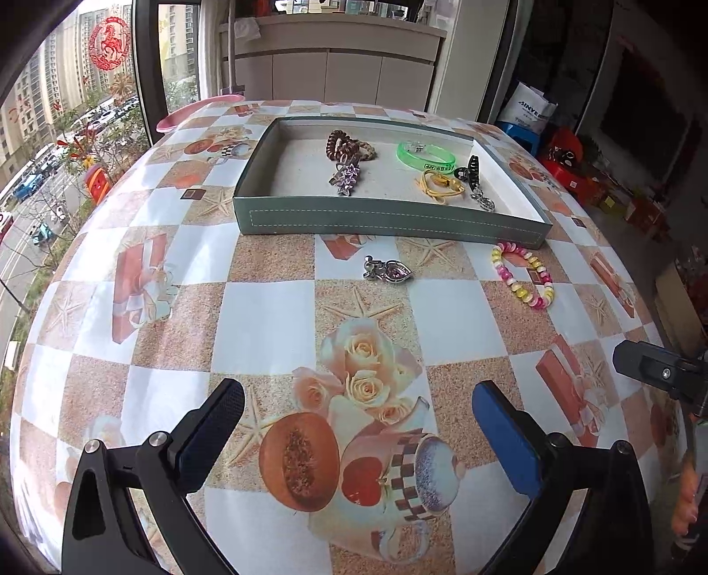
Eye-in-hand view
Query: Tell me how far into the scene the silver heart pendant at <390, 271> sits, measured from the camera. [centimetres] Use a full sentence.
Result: The silver heart pendant at <390, 271> is at a depth of 19 cm.
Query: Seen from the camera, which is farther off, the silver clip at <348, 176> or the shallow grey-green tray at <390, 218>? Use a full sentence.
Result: Of the silver clip at <348, 176> and the shallow grey-green tray at <390, 218>, the more remote from the camera is the silver clip.
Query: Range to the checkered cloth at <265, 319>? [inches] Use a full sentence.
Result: The z-distance from the camera to the checkered cloth at <265, 319> is 6 in.
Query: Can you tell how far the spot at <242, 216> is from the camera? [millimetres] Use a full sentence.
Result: The estimated depth of the spot at <242, 216> from the camera is 186 mm.
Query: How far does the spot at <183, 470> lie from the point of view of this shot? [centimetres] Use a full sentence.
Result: In this image, the depth of the spot at <183, 470> is roughly 6 cm.
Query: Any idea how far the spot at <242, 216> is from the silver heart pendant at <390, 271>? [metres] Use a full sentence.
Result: A straight line from the spot at <242, 216> to the silver heart pendant at <390, 271> would be 0.12 m long.
